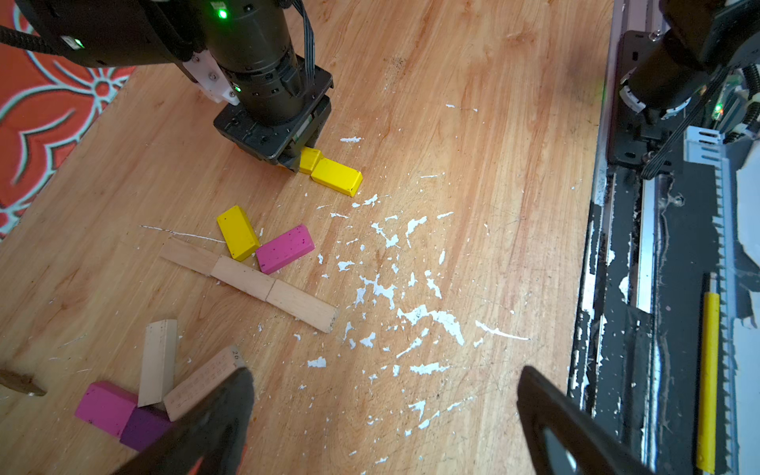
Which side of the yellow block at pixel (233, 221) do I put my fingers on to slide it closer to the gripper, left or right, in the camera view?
Left
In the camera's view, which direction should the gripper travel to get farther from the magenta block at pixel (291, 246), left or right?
Right
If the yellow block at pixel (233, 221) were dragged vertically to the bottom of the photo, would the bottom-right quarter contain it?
No
